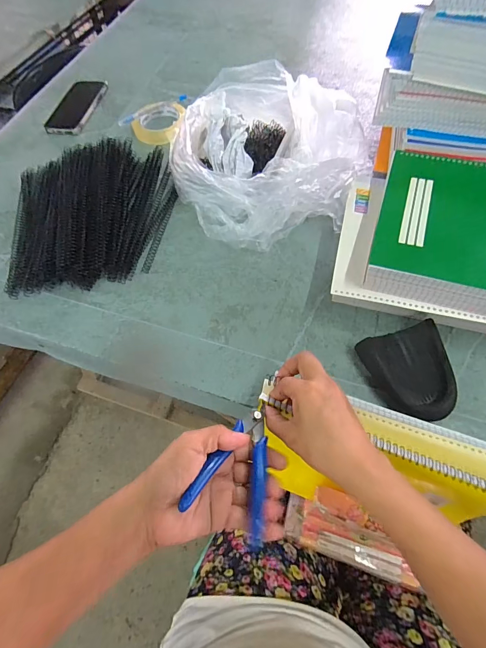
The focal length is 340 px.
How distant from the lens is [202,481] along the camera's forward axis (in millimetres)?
278

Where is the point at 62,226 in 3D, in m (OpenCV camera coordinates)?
(-0.273, -0.147, 0.514)

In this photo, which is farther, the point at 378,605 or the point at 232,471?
the point at 378,605

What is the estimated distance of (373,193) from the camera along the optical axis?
0.471m

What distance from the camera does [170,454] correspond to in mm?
273

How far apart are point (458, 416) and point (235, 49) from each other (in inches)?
36.77

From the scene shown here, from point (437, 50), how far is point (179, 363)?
0.468 meters

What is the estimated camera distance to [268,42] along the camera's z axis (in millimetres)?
839

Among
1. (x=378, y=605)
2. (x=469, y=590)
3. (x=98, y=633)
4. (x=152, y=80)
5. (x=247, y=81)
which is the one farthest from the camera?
(x=98, y=633)

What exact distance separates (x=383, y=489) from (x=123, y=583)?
3.797 ft

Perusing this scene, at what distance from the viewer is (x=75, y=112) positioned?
2.363 feet

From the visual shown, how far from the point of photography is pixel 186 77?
2.578 ft

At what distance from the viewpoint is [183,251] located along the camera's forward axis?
1.718ft

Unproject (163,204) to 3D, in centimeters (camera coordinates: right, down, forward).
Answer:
(-13.3, -20.0, 57.1)

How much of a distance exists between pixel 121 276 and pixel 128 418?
3.066 ft

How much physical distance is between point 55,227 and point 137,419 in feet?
3.081

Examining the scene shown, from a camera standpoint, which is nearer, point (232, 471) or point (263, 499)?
point (263, 499)

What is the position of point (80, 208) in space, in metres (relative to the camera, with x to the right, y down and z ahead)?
(-0.251, -0.179, 0.527)

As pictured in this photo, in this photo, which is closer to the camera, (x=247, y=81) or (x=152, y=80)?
(x=247, y=81)

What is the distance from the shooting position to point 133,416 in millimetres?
1301

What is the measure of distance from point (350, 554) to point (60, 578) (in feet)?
1.175

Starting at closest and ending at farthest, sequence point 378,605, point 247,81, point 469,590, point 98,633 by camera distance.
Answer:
point 469,590 → point 378,605 → point 247,81 → point 98,633

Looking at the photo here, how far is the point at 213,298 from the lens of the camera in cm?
47.9
